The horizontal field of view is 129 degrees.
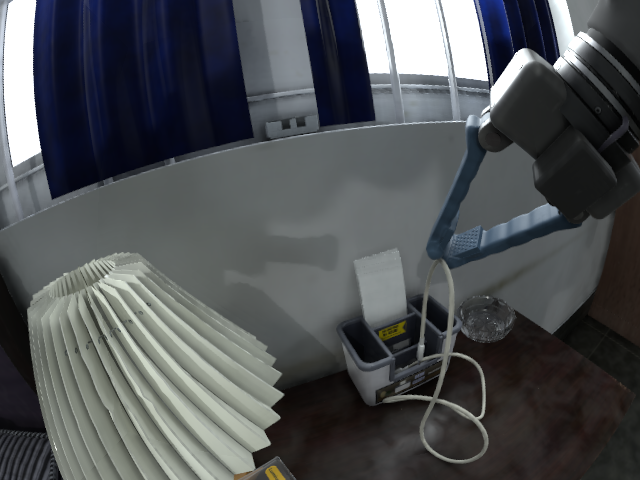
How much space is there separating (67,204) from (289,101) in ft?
0.985

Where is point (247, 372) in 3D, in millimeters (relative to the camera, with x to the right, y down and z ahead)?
(-47, 86, 167)

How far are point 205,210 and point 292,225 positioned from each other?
92 mm

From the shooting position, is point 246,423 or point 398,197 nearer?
point 246,423

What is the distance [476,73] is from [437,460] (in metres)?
0.647

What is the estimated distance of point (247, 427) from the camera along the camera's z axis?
0.452 feet

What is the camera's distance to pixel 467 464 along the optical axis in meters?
0.205

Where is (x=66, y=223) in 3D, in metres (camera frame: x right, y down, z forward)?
(-0.271, -0.018, 0.217)

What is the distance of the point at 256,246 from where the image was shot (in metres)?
0.294

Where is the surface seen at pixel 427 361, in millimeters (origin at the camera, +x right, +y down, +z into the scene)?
(130, 147, 305)

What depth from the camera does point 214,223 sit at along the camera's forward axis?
27.3 centimetres

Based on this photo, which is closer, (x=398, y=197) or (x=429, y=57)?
(x=398, y=197)

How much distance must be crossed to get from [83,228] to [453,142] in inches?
17.80

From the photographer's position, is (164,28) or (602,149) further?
(164,28)

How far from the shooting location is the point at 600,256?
27.45 inches

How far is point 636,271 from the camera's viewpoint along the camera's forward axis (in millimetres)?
567

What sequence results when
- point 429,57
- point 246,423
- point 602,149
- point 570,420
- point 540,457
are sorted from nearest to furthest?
1. point 602,149
2. point 246,423
3. point 540,457
4. point 570,420
5. point 429,57

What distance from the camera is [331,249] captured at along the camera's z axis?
323 millimetres

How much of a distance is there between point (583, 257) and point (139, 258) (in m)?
1.044

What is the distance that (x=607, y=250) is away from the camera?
0.725 meters

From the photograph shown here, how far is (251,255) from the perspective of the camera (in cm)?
29.6

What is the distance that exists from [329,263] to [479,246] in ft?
0.572

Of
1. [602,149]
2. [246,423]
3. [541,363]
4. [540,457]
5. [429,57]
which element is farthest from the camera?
[429,57]
